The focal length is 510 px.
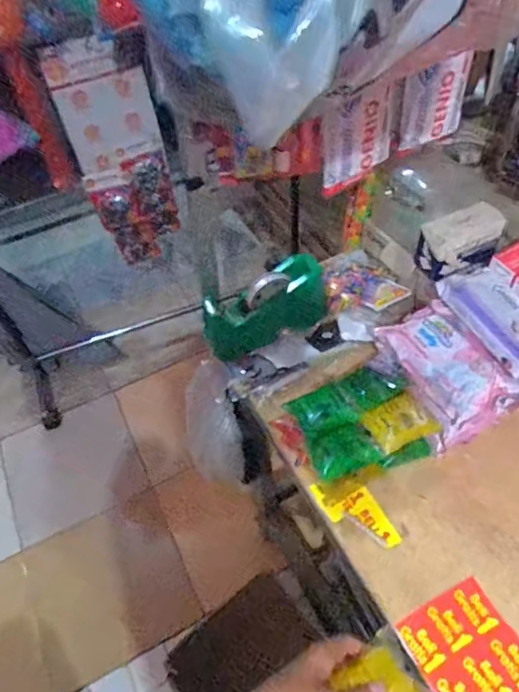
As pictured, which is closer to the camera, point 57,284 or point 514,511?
point 514,511

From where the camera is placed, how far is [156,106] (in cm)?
125.0

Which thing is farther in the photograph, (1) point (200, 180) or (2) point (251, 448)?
(2) point (251, 448)

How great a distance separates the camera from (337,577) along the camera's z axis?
1239 millimetres

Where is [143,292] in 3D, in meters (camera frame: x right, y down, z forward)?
(-0.491, -0.228, 2.169)

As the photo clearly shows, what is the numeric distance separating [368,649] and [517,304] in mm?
475

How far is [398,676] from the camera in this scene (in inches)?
19.64

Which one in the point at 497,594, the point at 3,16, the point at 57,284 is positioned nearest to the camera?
the point at 497,594

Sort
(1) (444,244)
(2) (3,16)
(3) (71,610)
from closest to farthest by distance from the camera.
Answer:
1. (1) (444,244)
2. (2) (3,16)
3. (3) (71,610)

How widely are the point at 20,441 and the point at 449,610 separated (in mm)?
1520

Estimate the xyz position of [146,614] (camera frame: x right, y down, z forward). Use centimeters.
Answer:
(-31.6, 74.9, 143.5)

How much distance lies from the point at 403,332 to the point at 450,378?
10.7cm

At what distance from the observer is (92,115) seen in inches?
48.28

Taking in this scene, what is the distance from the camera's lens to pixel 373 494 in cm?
68.5

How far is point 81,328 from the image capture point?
2.173 m

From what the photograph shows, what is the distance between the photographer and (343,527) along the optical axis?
665 mm

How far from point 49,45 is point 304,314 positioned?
808 mm

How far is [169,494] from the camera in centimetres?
149.5

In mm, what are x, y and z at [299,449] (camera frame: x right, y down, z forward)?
(55, 144, 717)

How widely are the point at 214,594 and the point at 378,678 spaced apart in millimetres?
1044

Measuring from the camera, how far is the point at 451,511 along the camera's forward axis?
659 mm

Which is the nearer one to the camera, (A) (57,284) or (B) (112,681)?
(B) (112,681)

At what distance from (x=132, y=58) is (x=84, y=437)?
4.030 ft
